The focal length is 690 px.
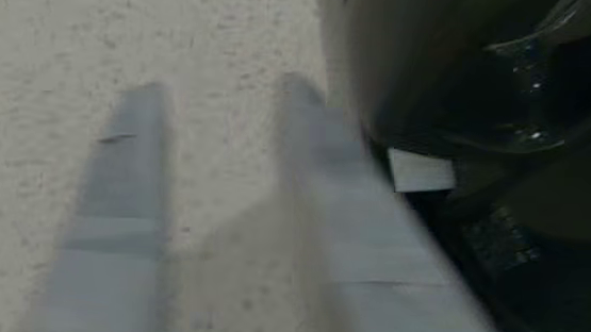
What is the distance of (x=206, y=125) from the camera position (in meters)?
0.29

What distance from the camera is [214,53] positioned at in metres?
0.31

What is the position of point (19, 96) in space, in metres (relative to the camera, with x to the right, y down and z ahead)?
(-0.120, -0.030, 0.285)

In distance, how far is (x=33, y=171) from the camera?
0.28 meters

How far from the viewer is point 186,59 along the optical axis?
303mm

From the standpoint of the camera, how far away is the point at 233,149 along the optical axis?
0.960 ft

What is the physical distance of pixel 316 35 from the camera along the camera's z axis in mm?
317

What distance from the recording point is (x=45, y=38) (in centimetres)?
29.6

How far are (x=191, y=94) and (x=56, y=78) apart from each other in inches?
2.35

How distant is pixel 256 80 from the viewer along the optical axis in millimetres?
305

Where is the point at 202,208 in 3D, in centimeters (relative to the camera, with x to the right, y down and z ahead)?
(-3.9, 1.7, 28.3)

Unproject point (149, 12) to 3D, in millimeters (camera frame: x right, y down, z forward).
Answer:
(-67, -71, 308)

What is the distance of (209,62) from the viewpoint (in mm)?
304
